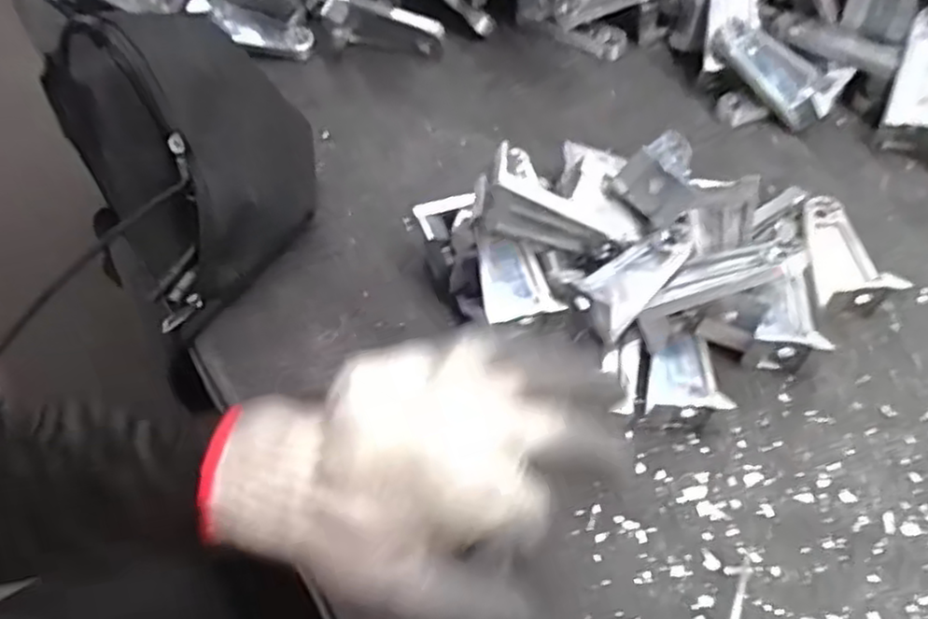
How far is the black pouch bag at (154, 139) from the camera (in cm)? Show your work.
Edges: (70, 18), (197, 333)
Real size ~ 24.3 cm
Size in pixels = sqrt((197 - 70)**2 + (333 - 18)**2) = 340 px
Focal length ~ 720 px
Distance = focal length * real size / size in pixels = 720 * 24.3 / 340 = 51.5 cm
